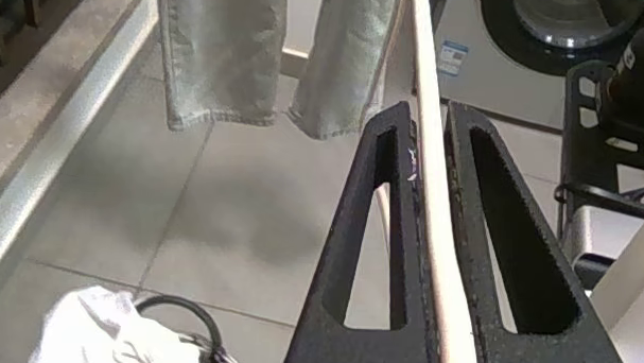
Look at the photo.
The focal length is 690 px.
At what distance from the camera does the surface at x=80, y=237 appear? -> approximately 1.43 m
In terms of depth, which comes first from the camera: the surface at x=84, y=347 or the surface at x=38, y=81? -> the surface at x=84, y=347
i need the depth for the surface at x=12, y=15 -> approximately 1.30 m
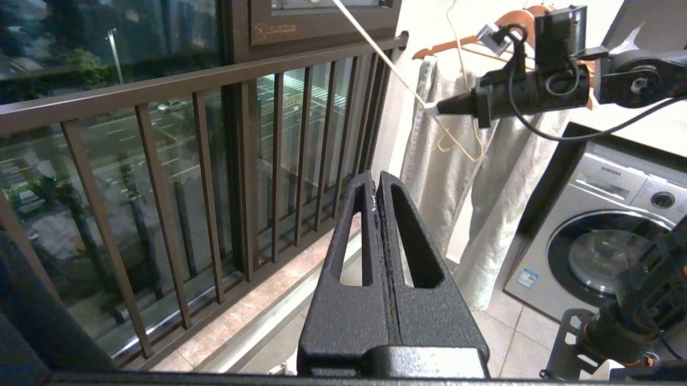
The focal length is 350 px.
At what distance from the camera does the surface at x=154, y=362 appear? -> approximately 1.03 m
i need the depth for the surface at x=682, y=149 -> approximately 1.22 m
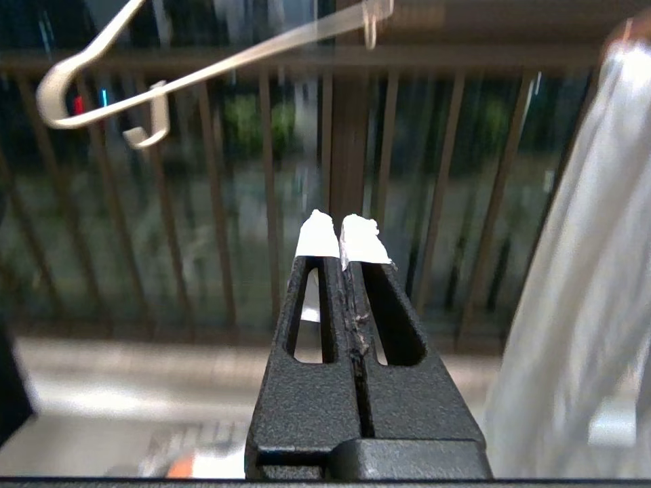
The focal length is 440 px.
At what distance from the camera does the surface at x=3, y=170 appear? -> approximately 1.06 m
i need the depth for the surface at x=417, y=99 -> approximately 0.90 m
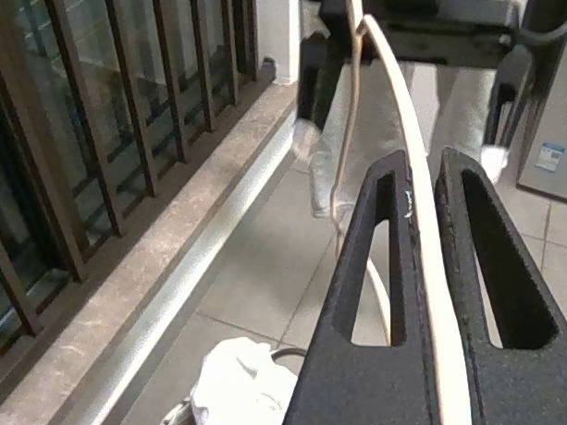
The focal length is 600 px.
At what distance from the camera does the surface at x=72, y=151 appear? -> approximately 1.15 m
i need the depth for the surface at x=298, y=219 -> approximately 1.78 m
